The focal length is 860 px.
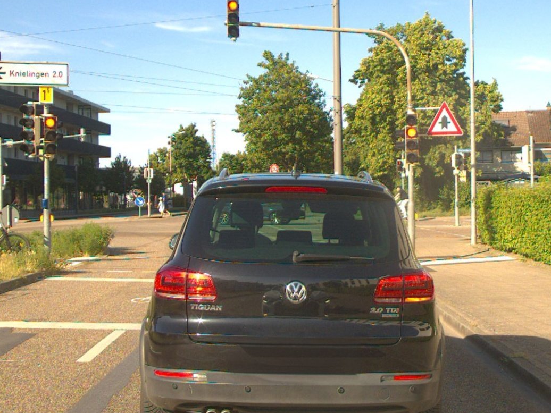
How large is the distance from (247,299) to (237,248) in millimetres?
270

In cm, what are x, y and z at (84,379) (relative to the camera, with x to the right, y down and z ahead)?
(-160, 138, 728)

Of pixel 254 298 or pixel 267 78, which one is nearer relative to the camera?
pixel 254 298

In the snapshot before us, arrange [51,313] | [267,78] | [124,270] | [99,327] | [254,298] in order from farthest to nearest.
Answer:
1. [267,78]
2. [124,270]
3. [51,313]
4. [99,327]
5. [254,298]

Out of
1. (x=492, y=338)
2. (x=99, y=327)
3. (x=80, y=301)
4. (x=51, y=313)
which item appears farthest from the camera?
(x=80, y=301)

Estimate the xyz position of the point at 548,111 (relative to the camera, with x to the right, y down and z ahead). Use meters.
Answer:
(24.34, -8.10, 75.67)

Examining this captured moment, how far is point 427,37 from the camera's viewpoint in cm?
4955

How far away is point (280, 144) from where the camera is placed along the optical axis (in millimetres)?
69346

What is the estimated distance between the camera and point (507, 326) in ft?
31.3

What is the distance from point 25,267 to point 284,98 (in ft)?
169

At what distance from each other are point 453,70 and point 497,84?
2.97 metres

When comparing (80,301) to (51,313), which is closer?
(51,313)

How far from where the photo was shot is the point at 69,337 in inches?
372

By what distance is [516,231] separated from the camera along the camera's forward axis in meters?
19.6

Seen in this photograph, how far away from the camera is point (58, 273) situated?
16.7 m

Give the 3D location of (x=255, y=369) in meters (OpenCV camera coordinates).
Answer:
(-0.11, 0.82, 4.58)

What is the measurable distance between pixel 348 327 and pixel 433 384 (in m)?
0.59

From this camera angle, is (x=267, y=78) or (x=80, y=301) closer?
(x=80, y=301)

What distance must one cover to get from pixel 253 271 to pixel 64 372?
11.3 feet

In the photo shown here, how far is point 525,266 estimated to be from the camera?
17150mm

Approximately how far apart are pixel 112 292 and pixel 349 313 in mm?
9575

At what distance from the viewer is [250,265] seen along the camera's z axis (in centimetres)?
470

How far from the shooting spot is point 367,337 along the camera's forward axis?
15.2ft
